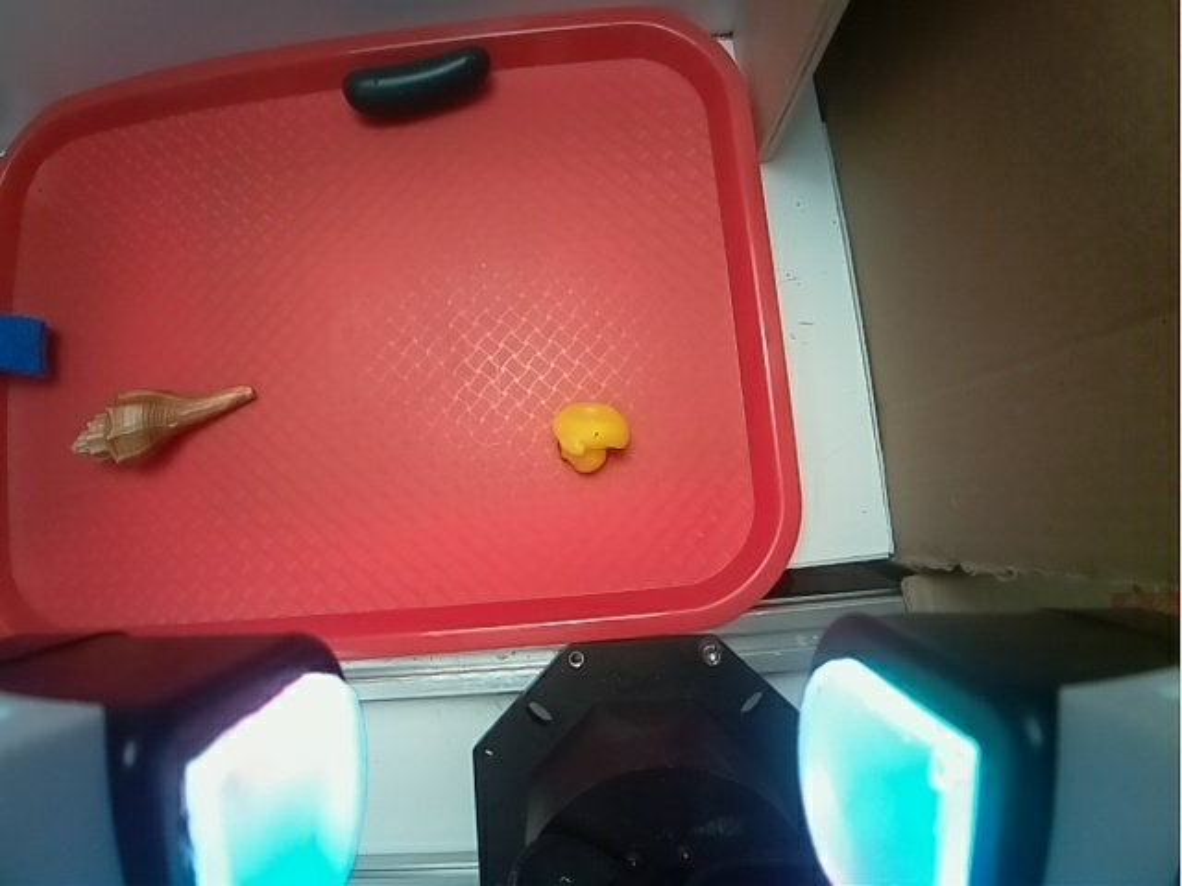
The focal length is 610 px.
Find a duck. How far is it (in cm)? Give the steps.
Location: (591, 438)
Edges: (560, 455), (618, 410)
Span in pixels = sqrt((618 - 560)**2 + (455 - 410)**2) = 73 px
Real span ~ 3.4 cm
Depth = focal length * real span / span in pixels = 610 * 3.4 / 73 = 28.4 cm
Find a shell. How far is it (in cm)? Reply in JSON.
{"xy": [157, 421], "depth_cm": 28.6}
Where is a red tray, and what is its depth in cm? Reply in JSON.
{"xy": [372, 222], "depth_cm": 30.7}
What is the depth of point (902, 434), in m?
0.275
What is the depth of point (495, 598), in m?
0.291
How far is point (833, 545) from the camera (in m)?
0.292
